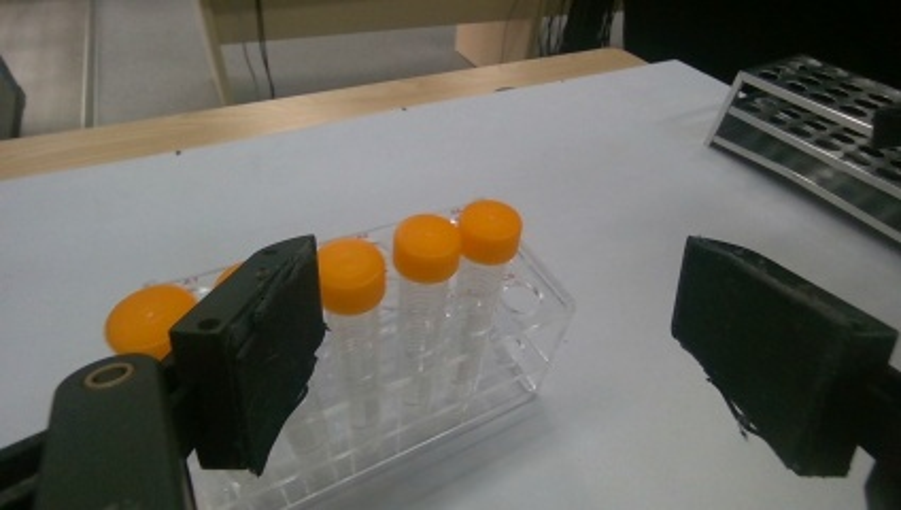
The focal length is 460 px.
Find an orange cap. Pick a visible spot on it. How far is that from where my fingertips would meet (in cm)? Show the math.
Where the fingertips would meet: at (491, 263), depth ≈ 11.2 cm
Orange cap: at (351, 260), depth ≈ 12.9 cm
Ahead = object depth - fingertip depth = 12.9 - 11.2 = 1.7 cm
Right of the fingertips ≈ -3.7 cm
Down from the fingertips ≈ -0.1 cm
Distance = √(ahead² + right² + down²) = √(1.7² + (-3.7)² + (-0.1)²) = 4.1 cm
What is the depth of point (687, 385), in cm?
25.2
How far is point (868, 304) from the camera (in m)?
0.307
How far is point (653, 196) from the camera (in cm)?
37.9
